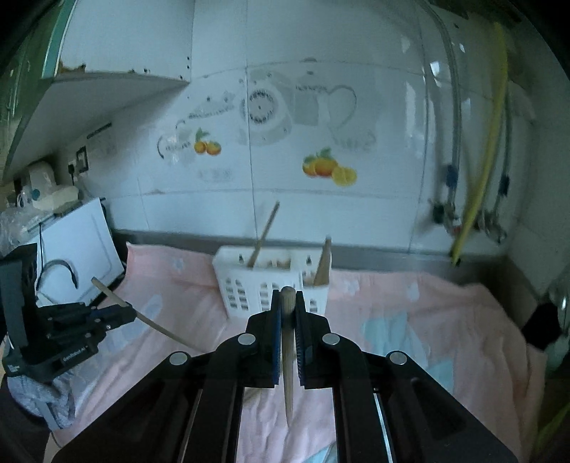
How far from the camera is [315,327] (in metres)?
0.090

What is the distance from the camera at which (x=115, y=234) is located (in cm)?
55.5

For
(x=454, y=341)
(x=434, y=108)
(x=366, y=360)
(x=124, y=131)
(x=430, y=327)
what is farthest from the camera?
(x=124, y=131)

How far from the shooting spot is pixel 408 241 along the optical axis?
0.409 meters

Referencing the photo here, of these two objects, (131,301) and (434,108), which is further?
(131,301)

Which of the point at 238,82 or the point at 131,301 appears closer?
the point at 238,82

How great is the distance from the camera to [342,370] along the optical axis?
0.199 feet

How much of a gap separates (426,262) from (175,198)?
1.925ft

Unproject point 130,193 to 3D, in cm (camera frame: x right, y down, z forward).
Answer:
(-43.1, -13.7, 49.7)

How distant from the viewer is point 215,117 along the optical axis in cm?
36.6

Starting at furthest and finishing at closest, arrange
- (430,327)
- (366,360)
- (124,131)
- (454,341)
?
(124,131) → (430,327) → (454,341) → (366,360)

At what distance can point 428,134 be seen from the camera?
0.301 m

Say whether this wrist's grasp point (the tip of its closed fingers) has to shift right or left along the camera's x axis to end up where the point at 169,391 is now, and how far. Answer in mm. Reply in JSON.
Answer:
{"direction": "left", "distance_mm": 37}

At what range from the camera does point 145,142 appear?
0.414 metres

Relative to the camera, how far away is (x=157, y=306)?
1.453 feet

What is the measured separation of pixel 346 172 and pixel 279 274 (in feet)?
0.712

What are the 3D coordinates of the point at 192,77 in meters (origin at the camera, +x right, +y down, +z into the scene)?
(-0.188, -0.340, 0.325)

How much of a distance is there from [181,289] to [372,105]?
1.885 feet

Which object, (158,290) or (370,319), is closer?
(370,319)

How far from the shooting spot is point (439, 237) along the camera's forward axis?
0.386 meters

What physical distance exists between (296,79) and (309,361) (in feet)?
1.331

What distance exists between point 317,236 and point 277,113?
10.07 inches

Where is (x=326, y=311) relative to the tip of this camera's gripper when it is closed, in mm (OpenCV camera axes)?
(86, 107, 303)

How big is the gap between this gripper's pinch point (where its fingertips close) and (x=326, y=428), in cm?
25.1

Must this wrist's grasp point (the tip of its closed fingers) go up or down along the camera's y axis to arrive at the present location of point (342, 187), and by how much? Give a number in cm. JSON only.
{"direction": "up", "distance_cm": 13.8}

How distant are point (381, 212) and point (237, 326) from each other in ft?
1.177

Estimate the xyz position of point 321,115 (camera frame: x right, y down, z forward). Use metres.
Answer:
(0.065, -0.222, 0.333)
